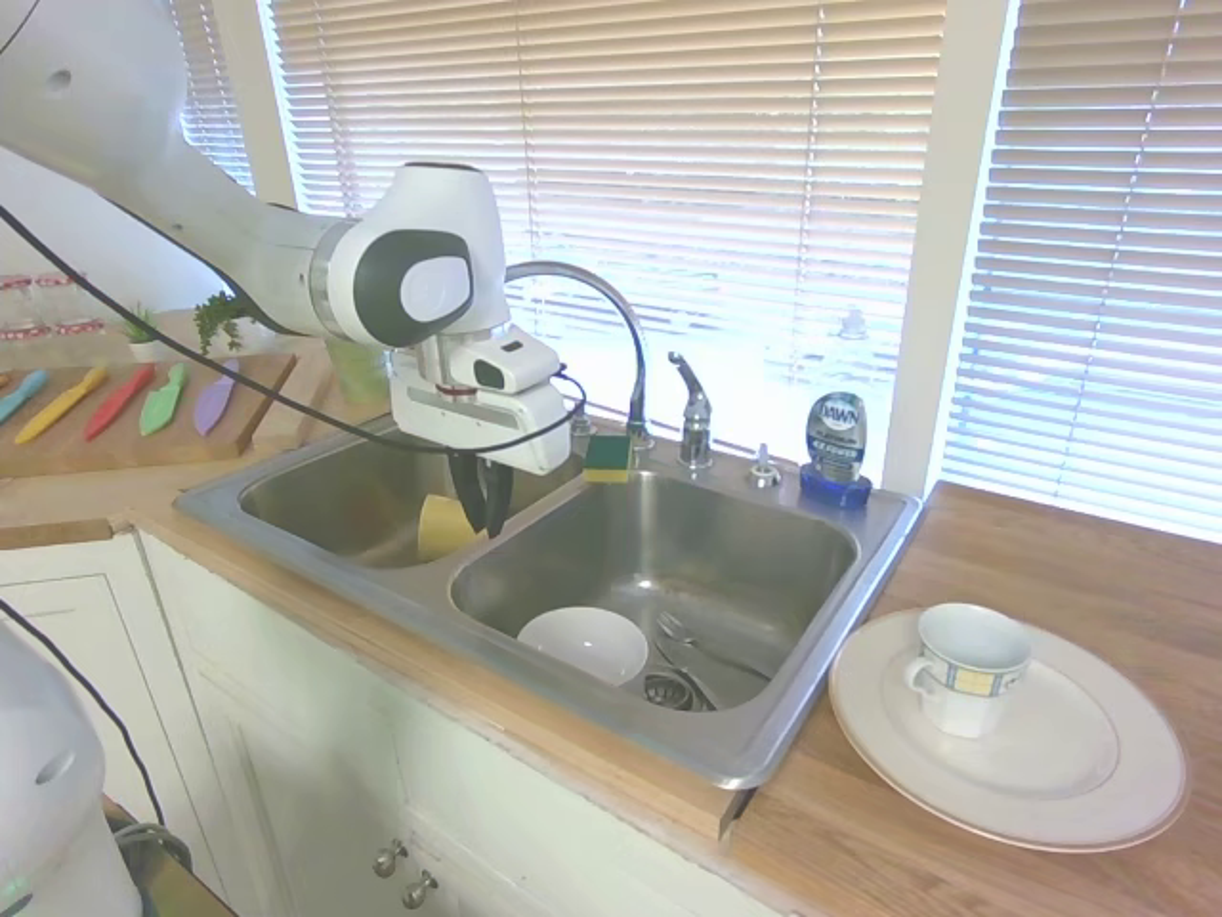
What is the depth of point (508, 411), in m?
0.65
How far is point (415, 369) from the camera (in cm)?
70.3
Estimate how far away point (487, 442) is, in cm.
68.1
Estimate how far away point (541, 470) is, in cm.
65.6
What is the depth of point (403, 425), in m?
0.75
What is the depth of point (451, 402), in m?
0.69
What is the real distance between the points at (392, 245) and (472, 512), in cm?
31.0
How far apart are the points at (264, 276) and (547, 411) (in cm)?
24.1
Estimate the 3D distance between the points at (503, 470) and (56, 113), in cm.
42.7
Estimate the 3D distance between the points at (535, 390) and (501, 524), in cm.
16.4
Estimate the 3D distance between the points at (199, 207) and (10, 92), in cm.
18.3
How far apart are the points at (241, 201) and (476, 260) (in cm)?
17.2
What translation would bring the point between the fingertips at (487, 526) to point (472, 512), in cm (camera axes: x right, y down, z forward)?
-1.5, -1.4, -0.4
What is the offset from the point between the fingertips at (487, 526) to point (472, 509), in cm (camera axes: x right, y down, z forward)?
-1.5, -1.8, -0.5
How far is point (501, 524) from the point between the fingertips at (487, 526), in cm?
2.8
